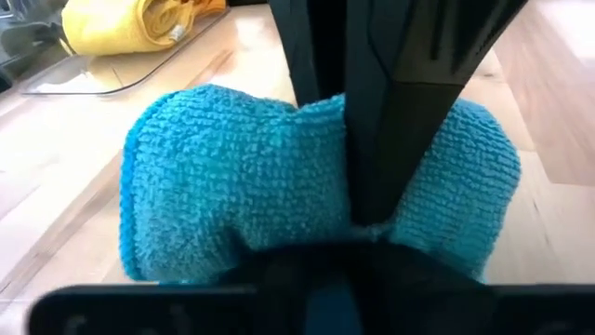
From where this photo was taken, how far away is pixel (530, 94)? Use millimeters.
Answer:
187 mm
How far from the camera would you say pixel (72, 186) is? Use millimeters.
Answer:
187 mm
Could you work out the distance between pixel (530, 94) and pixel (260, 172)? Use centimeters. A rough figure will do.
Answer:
20 cm
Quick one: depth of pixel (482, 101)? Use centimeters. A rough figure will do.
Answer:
19 cm
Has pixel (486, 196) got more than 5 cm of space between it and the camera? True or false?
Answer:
true
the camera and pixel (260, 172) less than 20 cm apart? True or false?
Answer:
true
